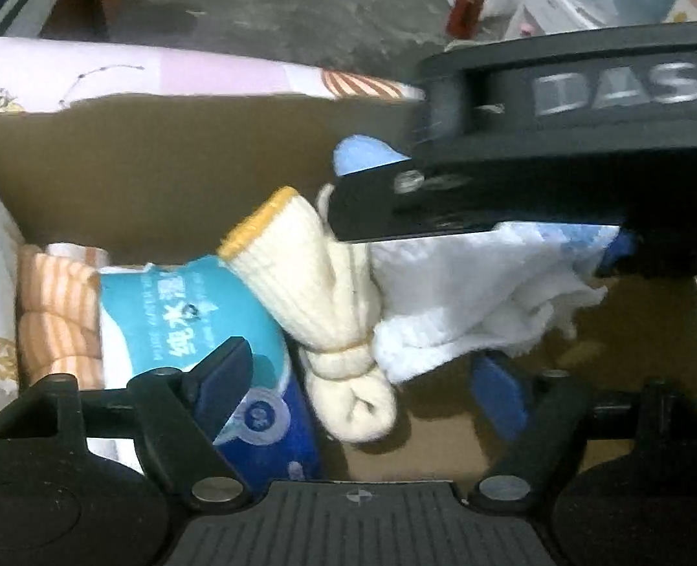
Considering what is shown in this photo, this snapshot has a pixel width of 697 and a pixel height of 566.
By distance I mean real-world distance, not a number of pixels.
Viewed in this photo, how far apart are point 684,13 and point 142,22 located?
1.180 metres

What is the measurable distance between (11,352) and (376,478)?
6.36 inches

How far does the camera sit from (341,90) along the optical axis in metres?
0.316

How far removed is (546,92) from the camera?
53 mm

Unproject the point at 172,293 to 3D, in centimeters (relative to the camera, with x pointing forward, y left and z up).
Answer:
(17.6, 6.6, -0.5)

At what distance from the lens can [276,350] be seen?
177mm

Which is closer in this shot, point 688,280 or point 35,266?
point 688,280

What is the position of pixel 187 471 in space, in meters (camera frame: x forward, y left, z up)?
(0.068, 0.025, -0.029)

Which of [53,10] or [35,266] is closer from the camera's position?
[35,266]

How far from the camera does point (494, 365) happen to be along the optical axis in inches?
4.85

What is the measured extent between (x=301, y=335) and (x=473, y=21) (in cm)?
121.1

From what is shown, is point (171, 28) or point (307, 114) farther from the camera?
point (171, 28)

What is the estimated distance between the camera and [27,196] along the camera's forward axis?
171mm

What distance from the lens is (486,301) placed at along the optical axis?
136 mm

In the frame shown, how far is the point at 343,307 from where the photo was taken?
16.5 cm

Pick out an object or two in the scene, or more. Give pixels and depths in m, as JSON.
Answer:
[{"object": "cardboard box", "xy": [4, 171], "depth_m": 0.159}, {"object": "wipes pack", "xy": [205, 307], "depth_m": 0.176}]

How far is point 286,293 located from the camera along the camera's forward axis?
6.52 inches

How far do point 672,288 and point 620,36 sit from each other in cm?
15.1
